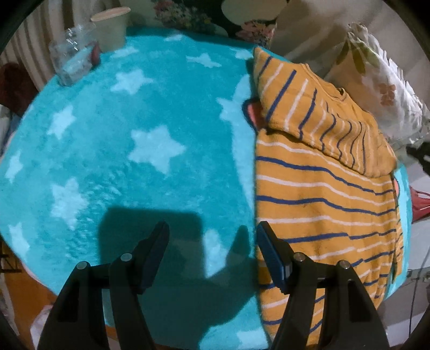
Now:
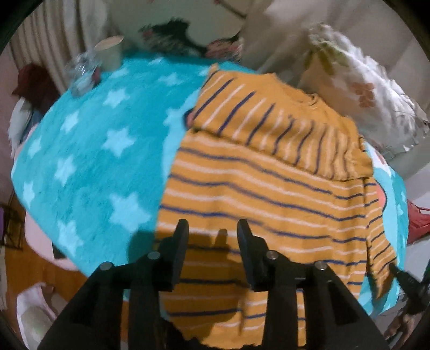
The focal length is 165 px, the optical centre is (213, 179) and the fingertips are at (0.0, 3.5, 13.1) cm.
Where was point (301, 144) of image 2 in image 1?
[352, 145]
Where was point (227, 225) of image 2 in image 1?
[333, 244]
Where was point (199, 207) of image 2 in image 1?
[303, 231]
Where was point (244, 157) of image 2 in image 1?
[324, 165]
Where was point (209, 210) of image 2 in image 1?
[314, 232]
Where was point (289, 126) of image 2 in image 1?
[350, 130]
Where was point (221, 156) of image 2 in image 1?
[305, 165]
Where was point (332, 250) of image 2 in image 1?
[381, 244]
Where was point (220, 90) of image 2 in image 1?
[288, 83]
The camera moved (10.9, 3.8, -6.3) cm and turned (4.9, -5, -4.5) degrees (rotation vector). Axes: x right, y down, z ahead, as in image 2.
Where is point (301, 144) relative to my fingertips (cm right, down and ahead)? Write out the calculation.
Same point in image 1: (352, 145)
Lens distortion: too large to triangulate
Depth: about 24.0 cm
Right of the camera: about 14.6 cm
Down from the camera: about -5.9 cm
From the fingertips = (right, down, depth) - fingertips = (14.6, -5.9, 24.0) - (0.0, 3.5, 13.1) = (14.6, -9.4, 10.9) cm
Would closing now pinch that exact spot? no
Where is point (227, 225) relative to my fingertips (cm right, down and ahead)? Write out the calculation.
Same point in image 1: (333, 244)
Lens distortion: too large to triangulate
Depth: about 17.4 cm
Right of the camera = (x - centre x) * depth / focal length = (227 - 213) * 17.4 / 165 = 1.5 cm
Down from the camera = (y - centre y) * depth / focal length = (225 - 179) * 17.4 / 165 = 4.9 cm
From the fingertips = (right, down, depth) - fingertips = (1.5, 4.9, 17.4) - (0.0, 3.5, 13.1) = (1.5, 1.4, 4.3) cm
Would closing now pinch that exact spot? no
